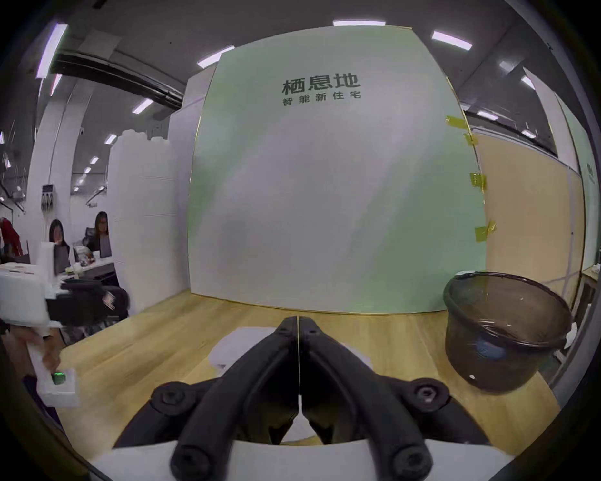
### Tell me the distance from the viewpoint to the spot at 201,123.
65.7 cm.

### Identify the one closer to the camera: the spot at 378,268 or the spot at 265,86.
The spot at 378,268.

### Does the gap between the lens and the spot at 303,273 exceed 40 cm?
Yes.

